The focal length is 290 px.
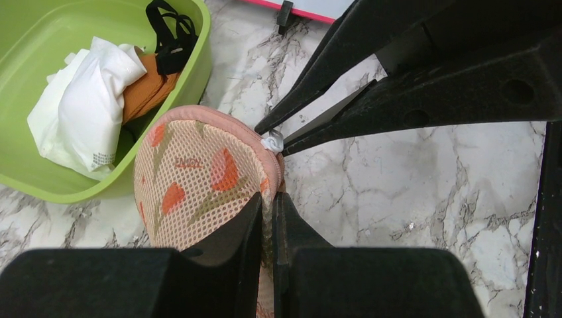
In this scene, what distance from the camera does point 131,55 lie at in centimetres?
30.7

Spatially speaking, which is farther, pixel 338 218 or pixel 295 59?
pixel 295 59

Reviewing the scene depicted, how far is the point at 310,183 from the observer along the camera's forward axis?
324mm

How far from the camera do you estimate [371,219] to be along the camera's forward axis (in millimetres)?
304

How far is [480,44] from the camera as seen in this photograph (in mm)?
90

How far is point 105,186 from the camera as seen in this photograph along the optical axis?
0.856ft

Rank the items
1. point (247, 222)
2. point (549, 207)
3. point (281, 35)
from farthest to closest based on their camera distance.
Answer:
1. point (281, 35)
2. point (549, 207)
3. point (247, 222)

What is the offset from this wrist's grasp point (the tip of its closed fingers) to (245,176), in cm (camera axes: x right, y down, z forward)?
(-1.3, -1.1, 0.2)

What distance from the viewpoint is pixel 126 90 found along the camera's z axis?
299 millimetres

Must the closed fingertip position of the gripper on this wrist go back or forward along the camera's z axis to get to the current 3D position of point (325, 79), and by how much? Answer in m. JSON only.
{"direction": "back", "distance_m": 0.034}

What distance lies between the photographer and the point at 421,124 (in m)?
0.104

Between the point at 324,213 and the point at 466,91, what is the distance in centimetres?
23.9

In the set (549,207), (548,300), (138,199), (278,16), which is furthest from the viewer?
(278,16)

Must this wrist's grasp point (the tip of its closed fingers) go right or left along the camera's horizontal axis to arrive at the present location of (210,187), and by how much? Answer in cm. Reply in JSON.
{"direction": "left", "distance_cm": 3.5}

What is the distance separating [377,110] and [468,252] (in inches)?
9.91

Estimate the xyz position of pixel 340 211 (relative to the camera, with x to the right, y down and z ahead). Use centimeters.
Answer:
(6.2, 5.2, 31.0)

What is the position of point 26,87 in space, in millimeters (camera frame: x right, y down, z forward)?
(-379, -111, 419)

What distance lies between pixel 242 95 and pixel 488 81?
1.059 feet

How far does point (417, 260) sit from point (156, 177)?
190mm

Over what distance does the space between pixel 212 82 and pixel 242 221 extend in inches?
12.79

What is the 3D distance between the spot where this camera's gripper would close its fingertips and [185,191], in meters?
0.059

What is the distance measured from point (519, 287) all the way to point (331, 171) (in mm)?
208

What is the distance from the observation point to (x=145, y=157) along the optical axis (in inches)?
8.04

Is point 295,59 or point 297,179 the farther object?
point 295,59

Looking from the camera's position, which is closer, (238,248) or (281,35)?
(238,248)

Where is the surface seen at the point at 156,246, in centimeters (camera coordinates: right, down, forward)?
(-8.2, 5.3, 18.3)

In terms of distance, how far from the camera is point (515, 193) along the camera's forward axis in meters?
0.297
